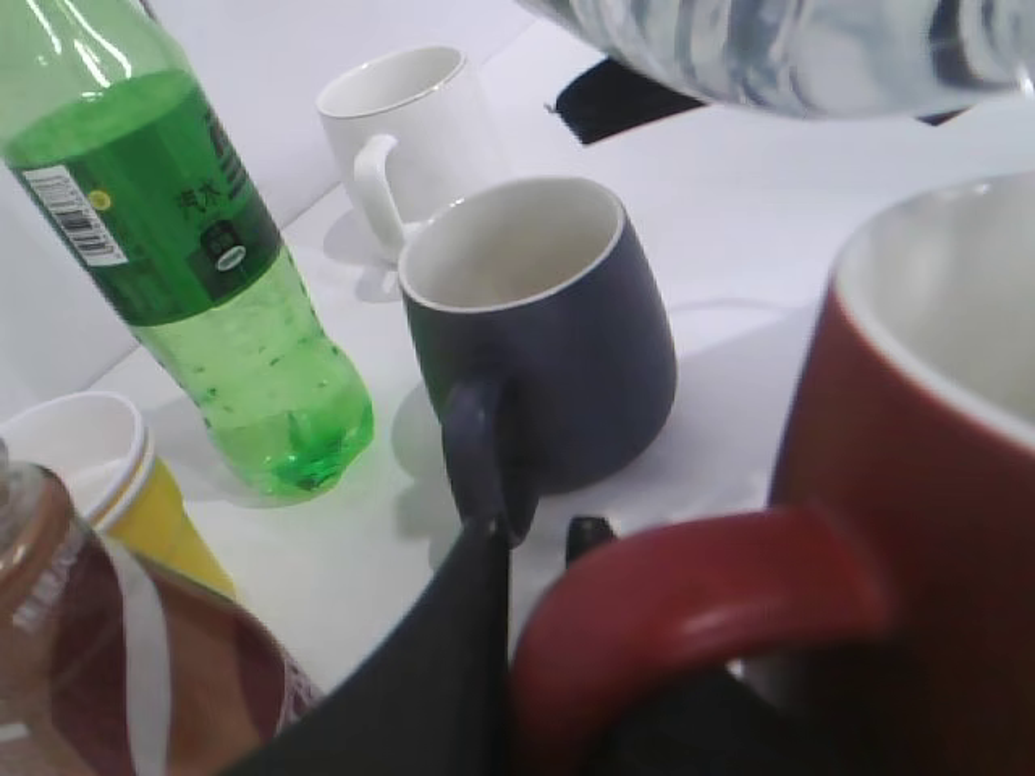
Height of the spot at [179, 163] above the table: 14 cm
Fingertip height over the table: 11 cm
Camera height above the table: 21 cm
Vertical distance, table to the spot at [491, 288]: 5 cm
